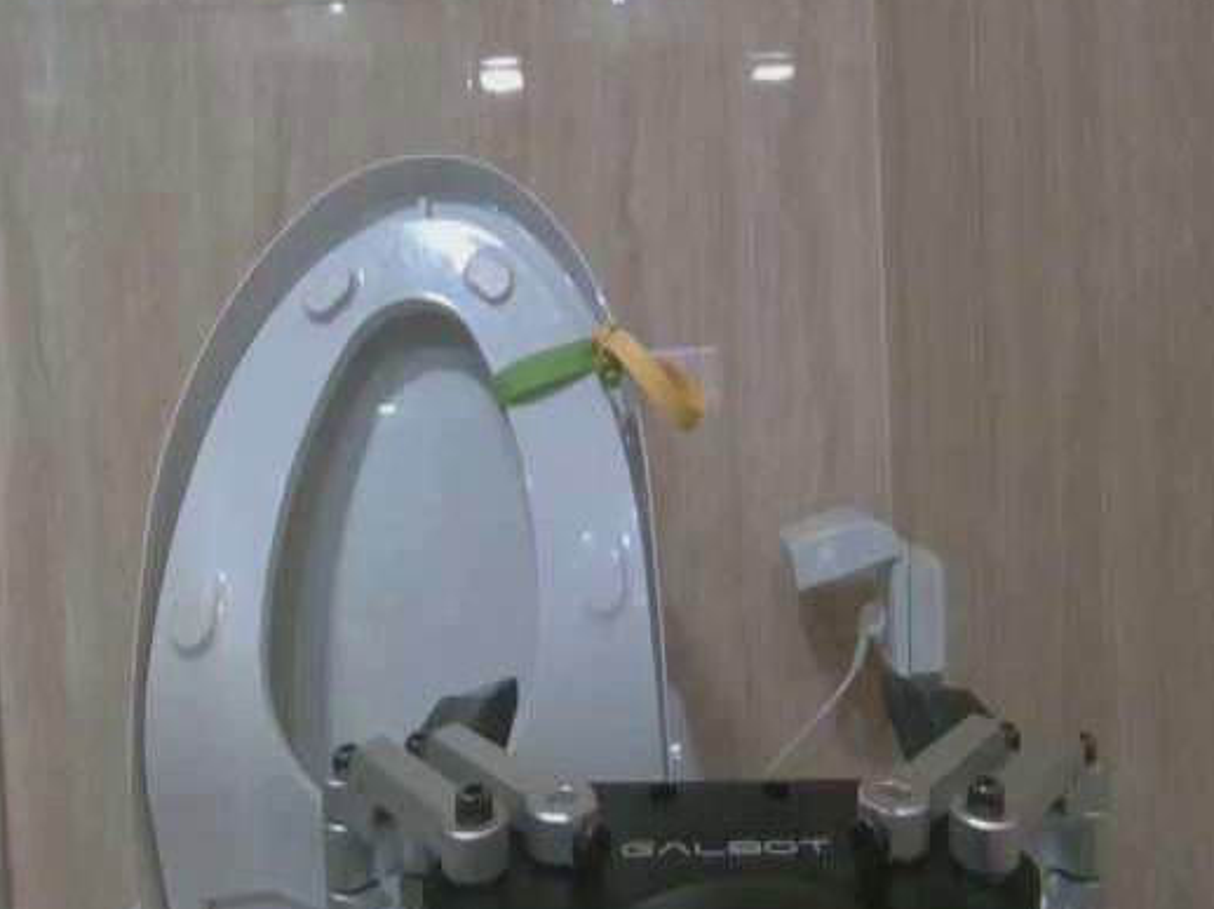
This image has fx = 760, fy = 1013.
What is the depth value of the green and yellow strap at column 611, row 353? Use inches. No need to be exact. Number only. 23
